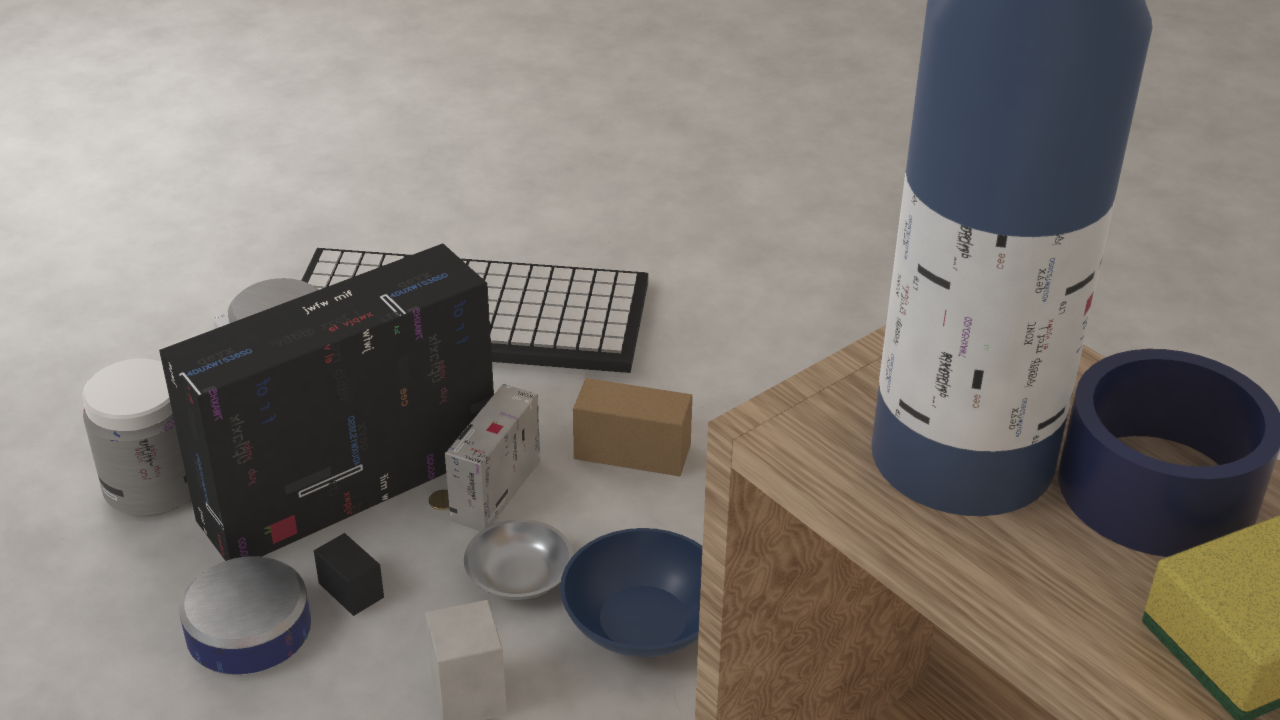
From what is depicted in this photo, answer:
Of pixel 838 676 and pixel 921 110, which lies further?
pixel 838 676

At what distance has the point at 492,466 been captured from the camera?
120.5 centimetres

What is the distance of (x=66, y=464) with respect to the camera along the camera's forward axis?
4.208ft

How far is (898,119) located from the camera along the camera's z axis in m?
1.711

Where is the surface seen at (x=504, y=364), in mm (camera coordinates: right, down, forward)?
(-113, 4, 1385)

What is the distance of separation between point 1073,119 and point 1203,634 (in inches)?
8.56

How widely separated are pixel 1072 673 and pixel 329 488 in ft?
2.163

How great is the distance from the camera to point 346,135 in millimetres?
1676

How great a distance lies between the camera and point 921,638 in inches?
41.82

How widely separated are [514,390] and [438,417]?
6.0cm

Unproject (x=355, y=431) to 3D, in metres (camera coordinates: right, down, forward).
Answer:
(-0.205, 0.052, 1.197)

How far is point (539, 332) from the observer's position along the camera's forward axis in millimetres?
1392

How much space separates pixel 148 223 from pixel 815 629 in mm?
858

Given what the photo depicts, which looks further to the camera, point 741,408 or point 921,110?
point 741,408

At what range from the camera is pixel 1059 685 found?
0.688 metres

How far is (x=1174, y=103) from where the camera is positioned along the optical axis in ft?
5.717

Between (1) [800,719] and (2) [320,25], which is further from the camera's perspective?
(2) [320,25]
